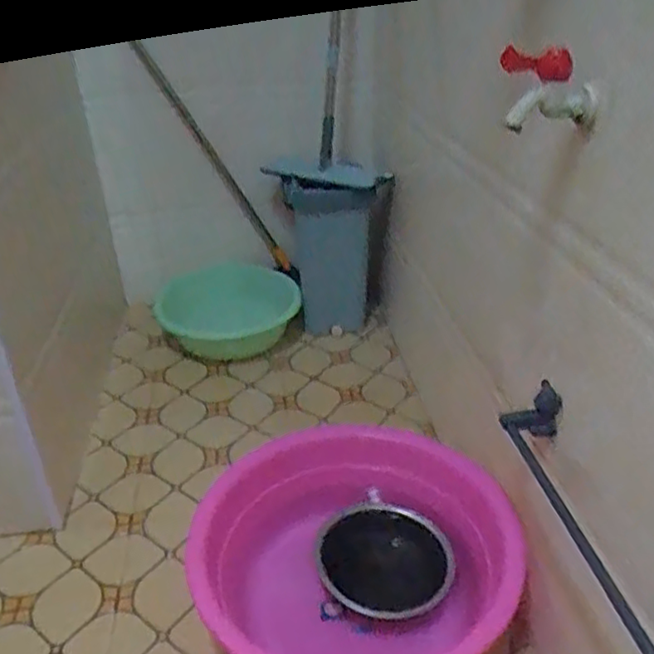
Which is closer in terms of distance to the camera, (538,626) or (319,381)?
(538,626)

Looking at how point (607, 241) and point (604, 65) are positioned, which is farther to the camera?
point (607, 241)

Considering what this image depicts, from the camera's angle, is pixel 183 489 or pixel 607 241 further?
pixel 183 489

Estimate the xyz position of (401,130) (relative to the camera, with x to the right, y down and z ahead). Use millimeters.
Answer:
(148, -391, 1241)

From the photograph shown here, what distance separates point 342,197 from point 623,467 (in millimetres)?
854

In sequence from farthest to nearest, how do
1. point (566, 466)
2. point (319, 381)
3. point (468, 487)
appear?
point (319, 381)
point (468, 487)
point (566, 466)

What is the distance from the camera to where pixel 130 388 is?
1366 millimetres

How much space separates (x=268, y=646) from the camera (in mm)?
855

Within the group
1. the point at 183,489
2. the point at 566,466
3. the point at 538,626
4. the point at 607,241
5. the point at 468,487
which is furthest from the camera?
the point at 183,489

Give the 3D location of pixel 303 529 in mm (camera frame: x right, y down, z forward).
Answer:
(-37, 317, 974)

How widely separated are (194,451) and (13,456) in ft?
1.096

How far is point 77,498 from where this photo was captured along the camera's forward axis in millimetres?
1110

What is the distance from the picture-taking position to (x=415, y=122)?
1223 mm

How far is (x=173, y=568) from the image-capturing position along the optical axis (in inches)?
40.65

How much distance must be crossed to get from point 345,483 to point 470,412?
0.860ft

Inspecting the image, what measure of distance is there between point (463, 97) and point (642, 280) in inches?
25.20

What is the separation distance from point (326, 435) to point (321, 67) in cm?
80.1

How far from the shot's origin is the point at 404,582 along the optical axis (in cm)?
93.0

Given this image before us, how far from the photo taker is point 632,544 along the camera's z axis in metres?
0.618

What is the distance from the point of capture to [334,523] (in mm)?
988

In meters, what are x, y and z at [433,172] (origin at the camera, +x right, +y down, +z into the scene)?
(0.212, -0.308, 1.241)

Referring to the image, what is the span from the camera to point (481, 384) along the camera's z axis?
1.061m

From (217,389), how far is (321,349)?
10.66 inches
